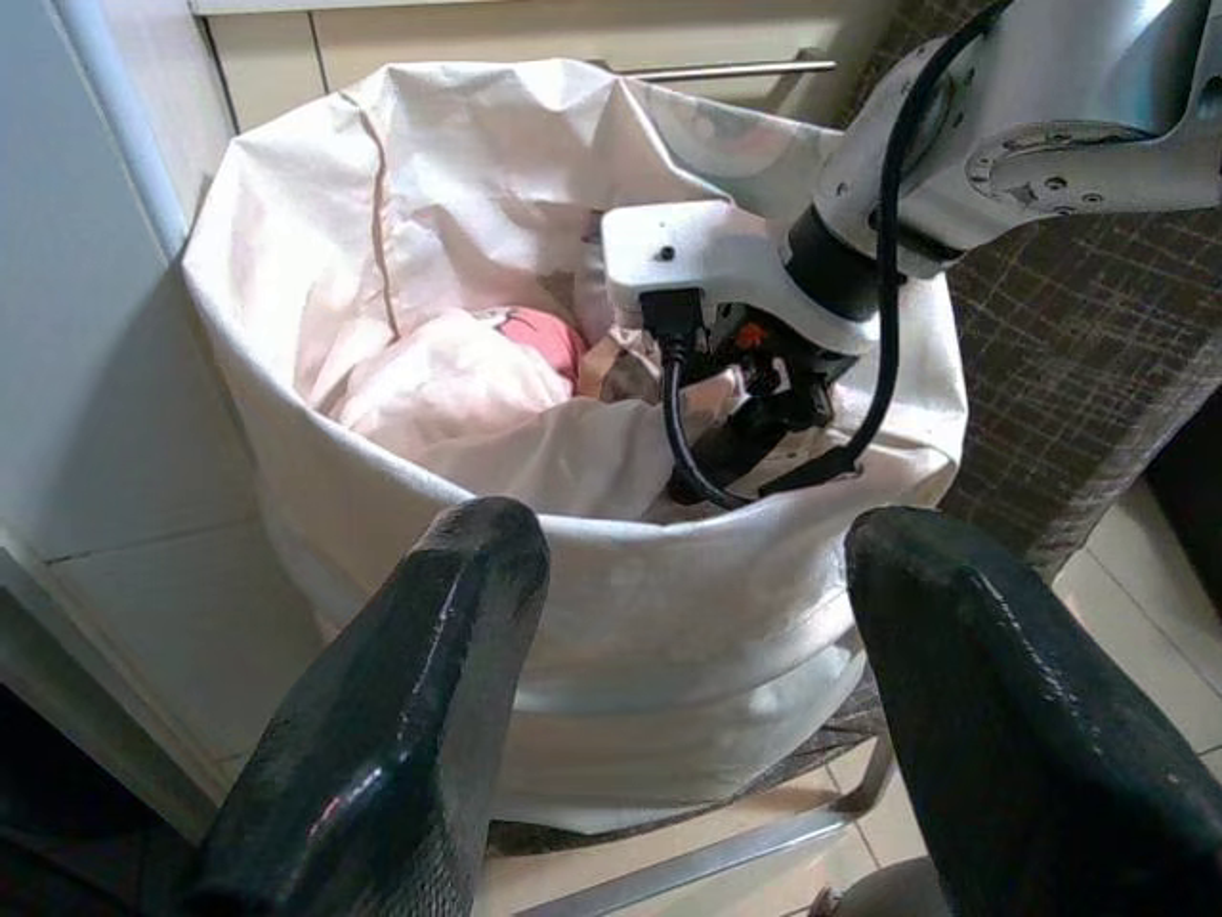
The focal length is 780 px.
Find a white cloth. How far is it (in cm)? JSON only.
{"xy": [426, 191], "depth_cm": 48.6}
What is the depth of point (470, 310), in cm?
56.1
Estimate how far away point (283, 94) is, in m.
0.49
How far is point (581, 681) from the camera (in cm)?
29.0
